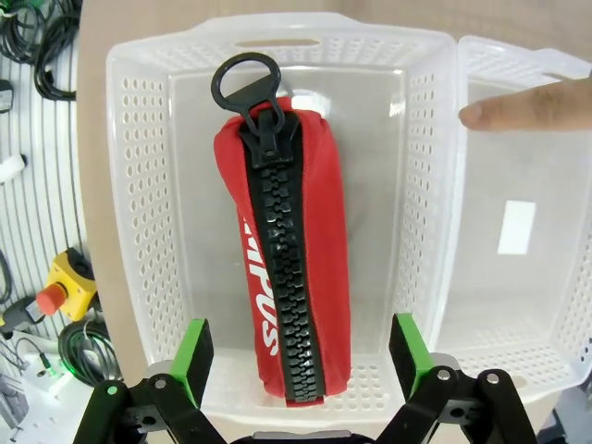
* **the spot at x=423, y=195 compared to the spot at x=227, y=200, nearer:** spot at x=423, y=195
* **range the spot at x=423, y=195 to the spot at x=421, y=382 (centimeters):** 15.3
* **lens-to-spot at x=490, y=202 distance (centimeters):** 25.4
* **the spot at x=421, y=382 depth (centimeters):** 9.1
